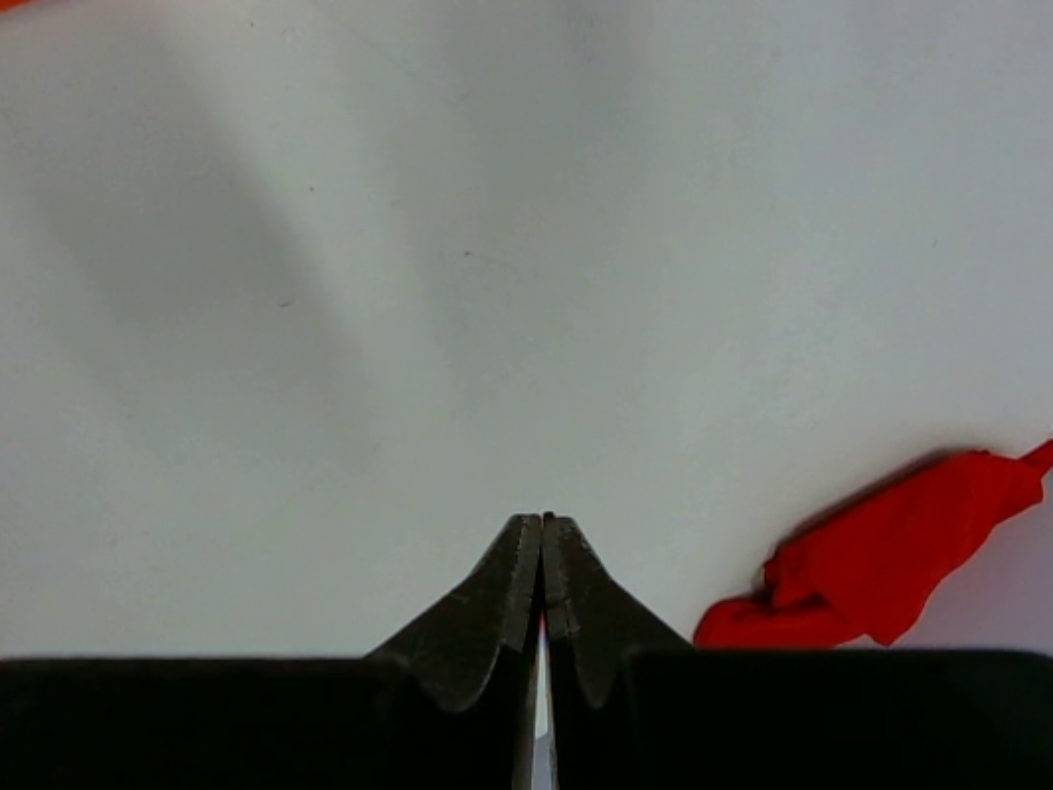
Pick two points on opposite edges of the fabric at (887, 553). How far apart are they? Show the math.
Physical span: about 8.7 cm
Edge pixels: (858, 502), (920, 612)
Span in the image = sqrt((920 - 858)^2 + (612 - 502)^2) = 126 px
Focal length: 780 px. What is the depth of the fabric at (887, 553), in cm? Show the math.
Distance = focal length * physical span / span in the image = 780 * 8.7 / 126 = 53.9 cm
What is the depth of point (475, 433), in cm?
34.9
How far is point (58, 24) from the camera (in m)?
0.198
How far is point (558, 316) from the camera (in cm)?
32.9
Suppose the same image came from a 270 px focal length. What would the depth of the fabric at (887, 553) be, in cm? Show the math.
Distance = focal length * physical span / span in the image = 270 * 8.7 / 126 = 18.6 cm
